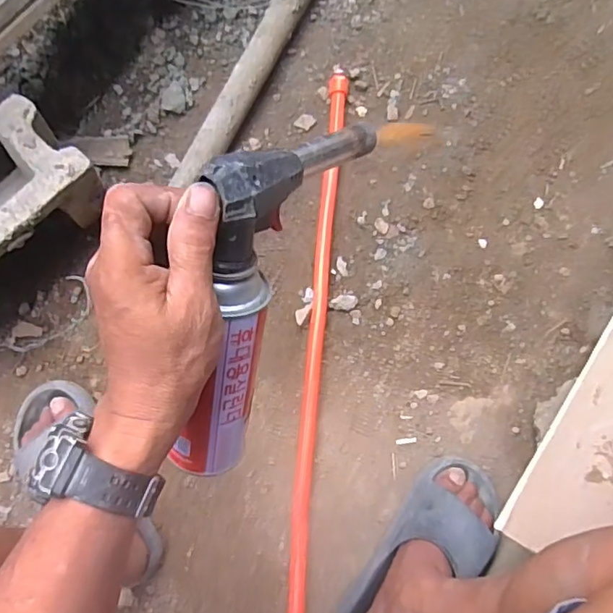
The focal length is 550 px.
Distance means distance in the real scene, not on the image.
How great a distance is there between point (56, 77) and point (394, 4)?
53.9 centimetres

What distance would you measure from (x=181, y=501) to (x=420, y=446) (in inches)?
12.87

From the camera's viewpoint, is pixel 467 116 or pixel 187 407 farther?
pixel 467 116

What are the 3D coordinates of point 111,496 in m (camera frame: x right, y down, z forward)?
(-0.104, 0.101, 0.279)

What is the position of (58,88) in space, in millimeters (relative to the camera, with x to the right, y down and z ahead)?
(-383, -333, 825)

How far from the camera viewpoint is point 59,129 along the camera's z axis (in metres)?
0.819

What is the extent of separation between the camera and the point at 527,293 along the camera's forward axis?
80.6 centimetres

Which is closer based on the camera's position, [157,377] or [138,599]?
[157,377]

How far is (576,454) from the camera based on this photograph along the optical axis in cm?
54.9

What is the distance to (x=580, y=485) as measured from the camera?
1.777 ft

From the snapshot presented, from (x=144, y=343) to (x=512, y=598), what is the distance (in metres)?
0.349

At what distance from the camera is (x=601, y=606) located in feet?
1.060

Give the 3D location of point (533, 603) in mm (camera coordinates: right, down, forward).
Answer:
(159, 212, 398)

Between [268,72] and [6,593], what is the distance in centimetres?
74.9

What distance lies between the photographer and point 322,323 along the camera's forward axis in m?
0.763

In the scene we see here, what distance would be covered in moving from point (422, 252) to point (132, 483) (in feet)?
1.999

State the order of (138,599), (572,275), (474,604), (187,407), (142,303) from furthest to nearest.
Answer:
(572,275), (138,599), (474,604), (187,407), (142,303)

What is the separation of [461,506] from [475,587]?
0.199 meters

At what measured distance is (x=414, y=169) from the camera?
82.9cm

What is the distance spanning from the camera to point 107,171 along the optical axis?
2.632ft

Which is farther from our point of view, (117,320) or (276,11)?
(276,11)

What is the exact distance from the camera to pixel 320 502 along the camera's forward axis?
718 millimetres

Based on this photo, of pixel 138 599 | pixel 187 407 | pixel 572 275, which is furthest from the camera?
pixel 572 275
